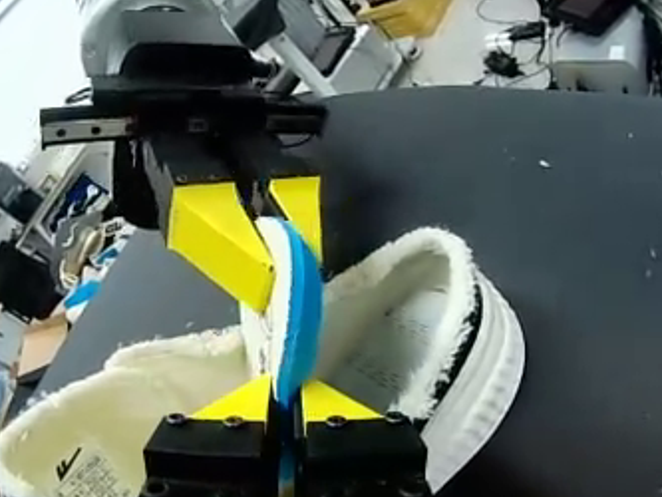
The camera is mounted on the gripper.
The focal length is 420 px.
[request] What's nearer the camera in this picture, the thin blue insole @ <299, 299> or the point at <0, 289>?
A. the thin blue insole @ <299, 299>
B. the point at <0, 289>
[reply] A
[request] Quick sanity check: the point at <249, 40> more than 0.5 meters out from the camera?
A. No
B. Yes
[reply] B
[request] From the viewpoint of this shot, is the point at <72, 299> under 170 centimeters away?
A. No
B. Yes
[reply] B
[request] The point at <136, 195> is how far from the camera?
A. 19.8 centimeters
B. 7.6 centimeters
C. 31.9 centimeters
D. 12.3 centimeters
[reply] A
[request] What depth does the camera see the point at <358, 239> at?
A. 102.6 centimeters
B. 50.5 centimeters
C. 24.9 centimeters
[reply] C
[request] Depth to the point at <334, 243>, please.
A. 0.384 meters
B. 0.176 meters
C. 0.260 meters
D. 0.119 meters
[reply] C
